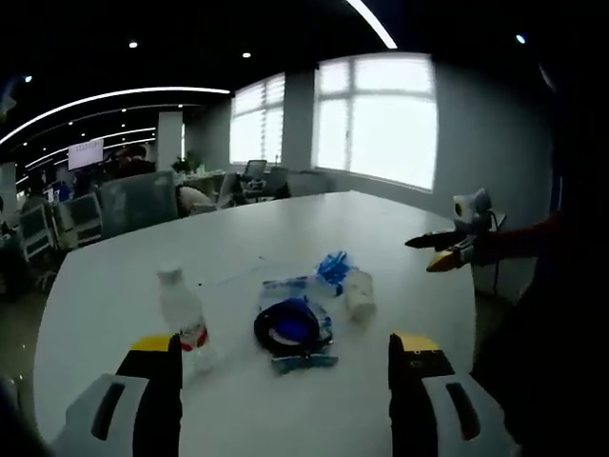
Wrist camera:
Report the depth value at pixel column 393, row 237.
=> Maybe 705 millimeters.
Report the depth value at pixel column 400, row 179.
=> Maybe 2161 millimeters.
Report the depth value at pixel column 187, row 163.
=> Maybe 3290 millimeters.
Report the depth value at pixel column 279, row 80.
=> Maybe 2916 millimeters.
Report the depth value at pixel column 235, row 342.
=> Maybe 308 millimeters.
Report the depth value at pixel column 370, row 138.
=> Maybe 2273 millimeters.
